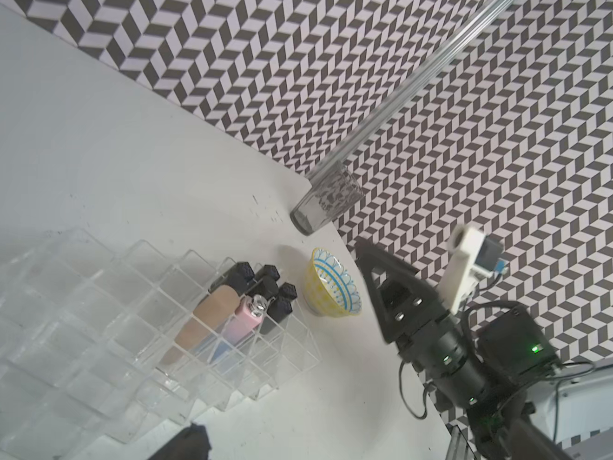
A string stretched from the surface at (85, 417) to the surface at (424, 308) would measure 26 cm.
The camera sees the surface at (550, 296) at a depth of 61 cm.
The camera is separated from the surface at (25, 337) by 22 cm.
